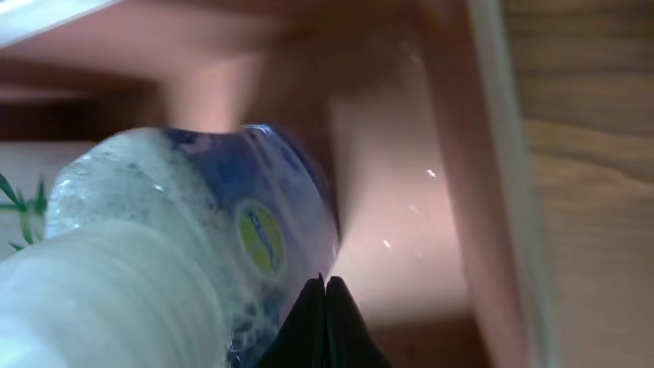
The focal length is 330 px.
which is deeper point <308, 351> or point <408, 111>
Options: point <308, 351> | point <408, 111>
point <408, 111>

In three-dimensional space, how far apart are point <403, 104> and the box floor located at <399, 204>?
Options: 5 centimetres | 15 centimetres | 3 centimetres | 9 centimetres
5 centimetres

In this photo, does point <341, 54> lie less than 20 centimetres from the point the shot was taken from?
Options: Yes | No
Yes

Give me the range from the camera to the box floor located at <399, 204>.
Options: 9 centimetres | 16 centimetres | 31 centimetres | 59 centimetres
16 centimetres

Find the distance between point <590, 156> and the camera.
Options: 9 centimetres | 15 centimetres
15 centimetres

Report the depth value at point <403, 104>.
Options: 16 centimetres | 35 centimetres | 23 centimetres
16 centimetres

Please compute the straight-line distance between point <590, 156> and point <341, 54>.
Options: 6 centimetres | 12 centimetres
12 centimetres

